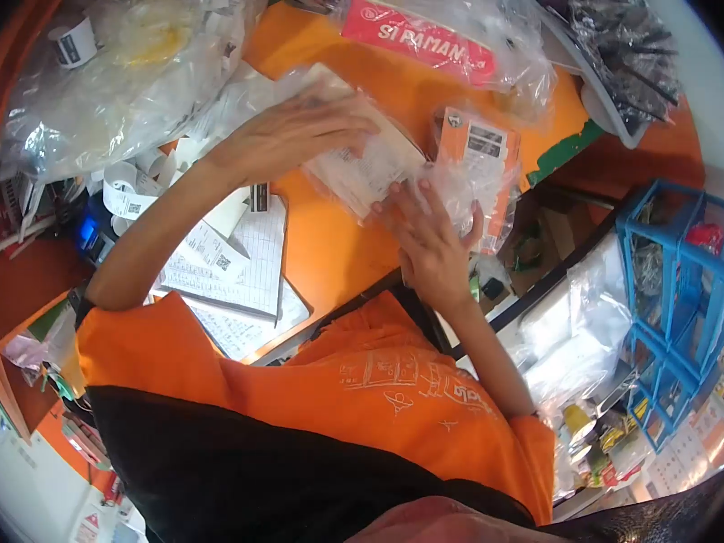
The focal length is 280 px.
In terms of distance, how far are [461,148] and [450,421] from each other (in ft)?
0.970

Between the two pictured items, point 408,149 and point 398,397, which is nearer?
point 398,397

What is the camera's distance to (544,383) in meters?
0.497

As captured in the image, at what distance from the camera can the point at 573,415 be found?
0.567 meters

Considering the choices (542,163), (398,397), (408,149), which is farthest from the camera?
(542,163)

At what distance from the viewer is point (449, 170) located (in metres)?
0.298

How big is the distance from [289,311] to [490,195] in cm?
34.9

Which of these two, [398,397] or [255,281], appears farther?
[255,281]

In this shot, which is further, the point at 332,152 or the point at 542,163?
the point at 542,163

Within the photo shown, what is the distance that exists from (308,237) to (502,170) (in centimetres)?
29.0

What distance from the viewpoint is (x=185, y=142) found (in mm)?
345

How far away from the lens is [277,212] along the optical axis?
38.9 cm

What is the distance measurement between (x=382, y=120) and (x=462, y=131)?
97mm

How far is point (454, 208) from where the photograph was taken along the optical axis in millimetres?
286

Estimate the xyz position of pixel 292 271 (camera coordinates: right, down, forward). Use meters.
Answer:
(-0.109, 0.001, 0.431)

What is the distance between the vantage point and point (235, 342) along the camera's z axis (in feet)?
1.535

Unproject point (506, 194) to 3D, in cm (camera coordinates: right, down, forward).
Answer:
(18.8, -10.0, 31.7)

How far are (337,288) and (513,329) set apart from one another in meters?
0.343

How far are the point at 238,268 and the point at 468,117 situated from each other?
1.299 ft

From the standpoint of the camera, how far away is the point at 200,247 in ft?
1.303

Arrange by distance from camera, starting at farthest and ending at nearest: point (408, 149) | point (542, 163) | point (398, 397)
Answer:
point (542, 163), point (408, 149), point (398, 397)

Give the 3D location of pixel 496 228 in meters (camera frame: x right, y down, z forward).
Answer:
(0.176, -0.056, 0.331)

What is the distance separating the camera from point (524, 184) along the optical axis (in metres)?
0.373
